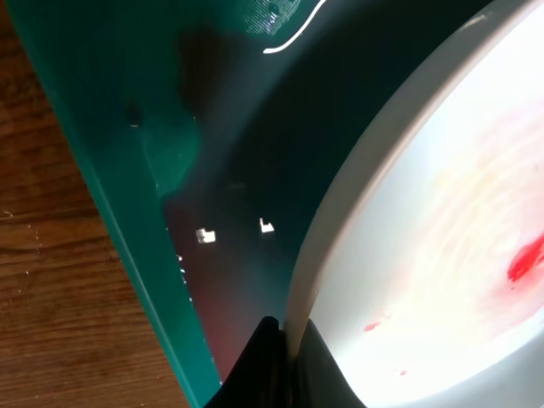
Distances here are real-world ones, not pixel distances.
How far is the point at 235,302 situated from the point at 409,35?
11.8 cm

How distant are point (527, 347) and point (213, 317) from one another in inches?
5.37

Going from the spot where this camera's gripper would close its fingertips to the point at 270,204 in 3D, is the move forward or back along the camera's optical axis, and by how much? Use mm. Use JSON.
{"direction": "forward", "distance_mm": 38}

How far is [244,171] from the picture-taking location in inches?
4.93

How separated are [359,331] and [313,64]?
0.082 meters

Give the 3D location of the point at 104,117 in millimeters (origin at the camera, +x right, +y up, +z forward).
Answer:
(-49, 25, 110)

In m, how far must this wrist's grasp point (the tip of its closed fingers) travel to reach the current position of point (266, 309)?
0.067

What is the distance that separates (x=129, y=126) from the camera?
112mm

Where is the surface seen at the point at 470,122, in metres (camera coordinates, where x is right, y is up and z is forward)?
(0.050, 0.020, 0.090)

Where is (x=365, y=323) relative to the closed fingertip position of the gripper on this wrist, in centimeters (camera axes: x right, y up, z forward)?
(2.5, -0.2, 1.5)

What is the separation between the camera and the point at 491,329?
5.45 inches

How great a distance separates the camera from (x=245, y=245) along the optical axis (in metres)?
0.142

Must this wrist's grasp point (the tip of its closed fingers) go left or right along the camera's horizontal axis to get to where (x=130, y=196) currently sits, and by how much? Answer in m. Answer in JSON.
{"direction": "left", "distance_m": 0.048}

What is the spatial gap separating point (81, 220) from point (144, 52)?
6.4 centimetres

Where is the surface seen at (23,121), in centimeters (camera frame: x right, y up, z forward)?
(-7.4, 2.5, 11.2)

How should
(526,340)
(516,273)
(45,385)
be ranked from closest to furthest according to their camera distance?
(516,273) < (526,340) < (45,385)

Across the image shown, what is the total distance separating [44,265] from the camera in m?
0.141

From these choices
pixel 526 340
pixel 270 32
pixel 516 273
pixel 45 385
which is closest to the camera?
pixel 270 32

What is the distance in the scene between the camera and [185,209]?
130mm

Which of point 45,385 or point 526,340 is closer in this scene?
point 526,340

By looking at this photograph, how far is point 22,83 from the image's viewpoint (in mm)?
107

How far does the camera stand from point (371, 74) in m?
0.112

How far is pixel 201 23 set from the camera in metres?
0.100

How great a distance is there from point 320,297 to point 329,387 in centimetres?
3.9

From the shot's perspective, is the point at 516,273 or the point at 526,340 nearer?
the point at 516,273

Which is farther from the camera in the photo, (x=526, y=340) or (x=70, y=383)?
(x=70, y=383)
